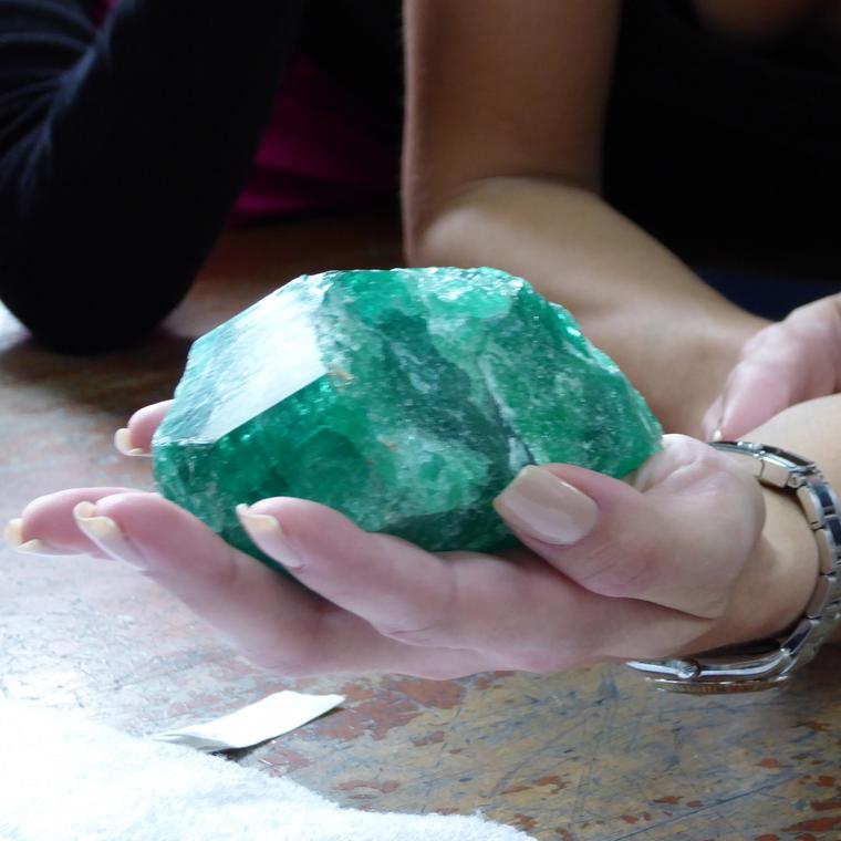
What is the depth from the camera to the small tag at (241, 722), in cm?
56.8
